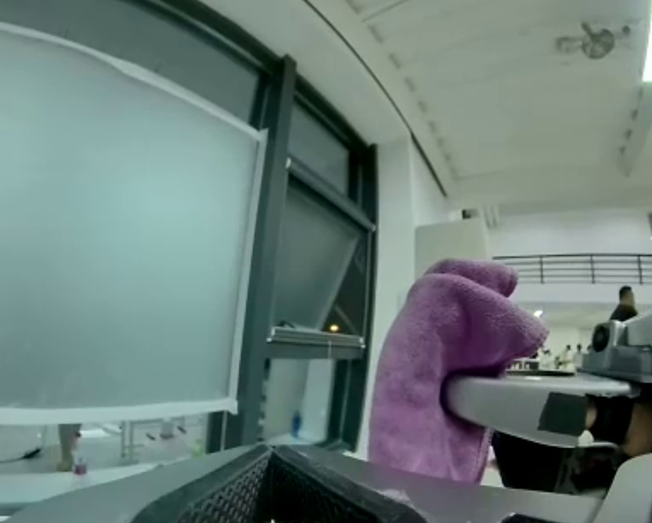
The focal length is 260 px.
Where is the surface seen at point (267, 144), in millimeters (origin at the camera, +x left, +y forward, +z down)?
(245, 1142, -537)

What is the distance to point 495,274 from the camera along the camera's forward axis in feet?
0.452

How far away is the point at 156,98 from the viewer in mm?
794

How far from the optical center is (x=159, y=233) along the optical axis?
74.7 cm

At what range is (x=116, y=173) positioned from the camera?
655 millimetres

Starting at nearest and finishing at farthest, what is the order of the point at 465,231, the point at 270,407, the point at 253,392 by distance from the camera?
the point at 253,392 → the point at 270,407 → the point at 465,231

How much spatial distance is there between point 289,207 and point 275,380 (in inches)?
38.27

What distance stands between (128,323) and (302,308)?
2.906 ft

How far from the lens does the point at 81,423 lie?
41.7 centimetres

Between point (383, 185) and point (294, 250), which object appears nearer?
point (294, 250)

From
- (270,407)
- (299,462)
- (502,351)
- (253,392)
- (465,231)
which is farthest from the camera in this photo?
(465,231)

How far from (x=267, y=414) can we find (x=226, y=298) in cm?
83.6

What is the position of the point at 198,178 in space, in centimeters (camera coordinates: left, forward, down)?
(46.0, 90.2, -33.2)

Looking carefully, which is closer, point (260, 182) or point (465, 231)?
point (260, 182)

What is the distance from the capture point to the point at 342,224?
164.6cm

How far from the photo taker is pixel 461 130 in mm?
2141

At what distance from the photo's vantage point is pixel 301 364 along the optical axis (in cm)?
158.0

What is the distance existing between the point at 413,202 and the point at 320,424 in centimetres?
158.4

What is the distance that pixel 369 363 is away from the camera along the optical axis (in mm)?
1558

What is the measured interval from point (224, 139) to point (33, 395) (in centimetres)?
115.1

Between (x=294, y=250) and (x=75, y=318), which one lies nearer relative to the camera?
(x=75, y=318)

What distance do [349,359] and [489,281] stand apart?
1579mm

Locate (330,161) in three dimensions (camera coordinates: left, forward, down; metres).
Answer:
(-0.043, 1.795, -0.681)
